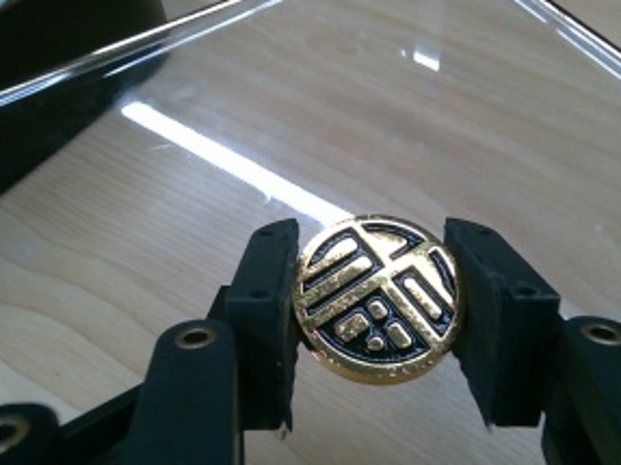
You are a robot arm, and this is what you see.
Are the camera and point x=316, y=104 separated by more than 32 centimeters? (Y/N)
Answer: N.
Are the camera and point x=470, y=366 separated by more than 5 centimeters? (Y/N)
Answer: Y.
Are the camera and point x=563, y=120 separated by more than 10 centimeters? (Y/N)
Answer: Y.
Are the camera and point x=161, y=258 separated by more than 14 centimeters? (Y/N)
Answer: Y.
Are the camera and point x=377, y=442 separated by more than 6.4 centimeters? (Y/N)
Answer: Y.
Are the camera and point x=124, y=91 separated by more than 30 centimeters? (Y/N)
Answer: N.
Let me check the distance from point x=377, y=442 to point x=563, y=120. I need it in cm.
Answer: Around 17.3 centimeters.
